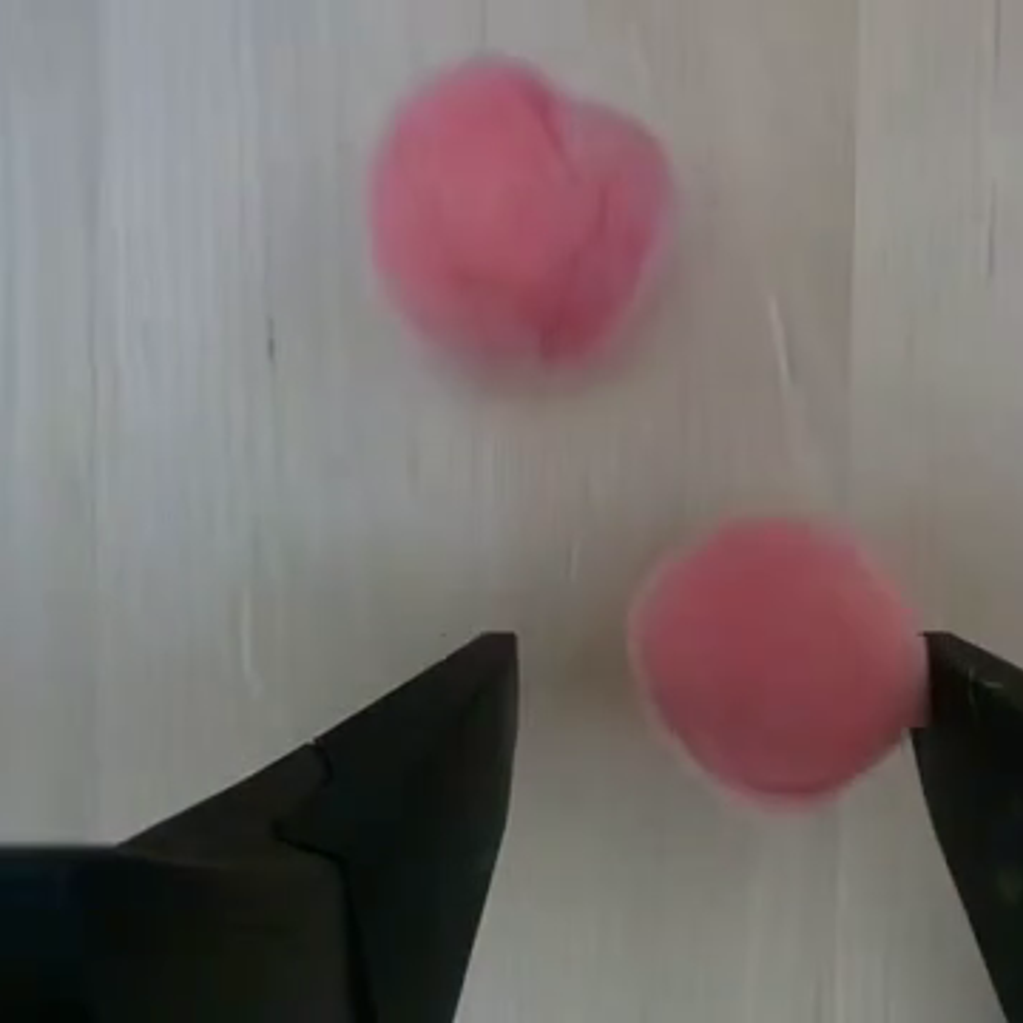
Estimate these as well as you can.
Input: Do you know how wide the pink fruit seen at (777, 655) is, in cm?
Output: My estimate is 3.0 centimetres.
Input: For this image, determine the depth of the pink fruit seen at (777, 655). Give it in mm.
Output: It's roughly 100 millimetres from the lens.
